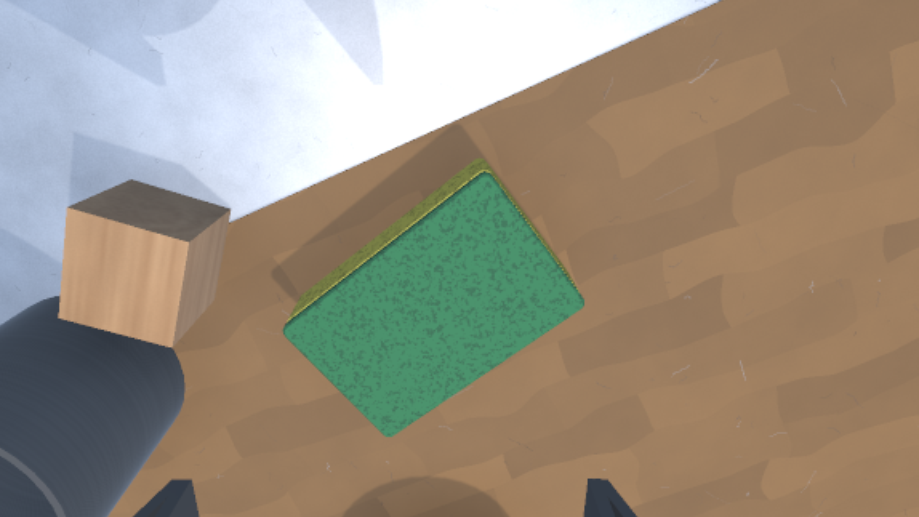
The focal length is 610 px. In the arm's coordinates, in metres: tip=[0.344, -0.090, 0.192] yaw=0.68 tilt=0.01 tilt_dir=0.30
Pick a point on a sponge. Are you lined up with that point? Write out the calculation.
Sponge: at (434, 301)
Going straight down, the gripper lands at: (415, 263)
Offset right in the picture ≈ 0.008 m
Offset up in the picture ≈ -0.017 m
Picture right, in the arm's axes = (cos(yaw), sin(yaw)) = (cos(0.68), sin(0.68)) = (0.778, 0.629)
Picture up, in the arm's axes = (-sin(yaw), cos(yaw)) = (-0.629, 0.778)
Move = offset right × picture right + offset up × picture up = 0.008 × (0.778, 0.629) + (-0.017) × (-0.629, 0.778) = (0.017, -0.008) m
Target = tip + move = (0.344, -0.090) + (0.017, -0.008) = (0.361, -0.098) m
Distance to move = √(0.017² + (-0.008)²) = 0.019 m
Lined up (within 0.02 m)? 0.019 < 0.02, so yes
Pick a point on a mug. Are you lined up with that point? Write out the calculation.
Mug: at (56, 432)
Going straight down, the gripper lands at: (415, 263)
Offset right in the picture ≈ -0.131 m
Offset up in the picture ≈ -0.049 m
Picture right, in the arm's axes = (cos(yaw), sin(yaw)) = (cos(0.68), sin(0.68)) = (0.778, 0.629)
Picture up, in the arm's axes = (-sin(yaw), cos(yaw)) = (-0.629, 0.778)
Move = offset right × picture right + offset up × picture up = -0.131 × (0.778, 0.629) + (-0.049) × (-0.629, 0.778) = (-0.071, -0.121) m
Target = tip + move = (0.344, -0.090) + (-0.071, -0.121) = (0.273, -0.211) m
Distance to move = √((-0.071)² + (-0.121)²) = 0.140 m
Lined up (within 0.02 m)? 0.140 ≥ 0.02, so no
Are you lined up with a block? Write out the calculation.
Block: at (141, 261)
Going straight down, the gripper lands at: (415, 263)
Offset right in the picture ≈ -0.106 m
Offset up in the picture ≈ 0.005 m
Picture right, in the arm's axes = (cos(yaw), sin(yaw)) = (cos(0.68), sin(0.68)) = (0.778, 0.629)
Picture up, in the arm's axes = (-sin(yaw), cos(yaw)) = (-0.629, 0.778)
Move = offset right × picture right + offset up × picture up = -0.106 × (0.778, 0.629) + 0.005 × (-0.629, 0.778) = (-0.086, -0.063) m
Target = tip + move = (0.344, -0.090) + (-0.086, -0.063) = (0.258, -0.153) m
Distance to move = √((-0.086)² + (-0.063)²) = 0.107 m
Lined up (within 0.02 m)? 0.107 ≥ 0.02, so no
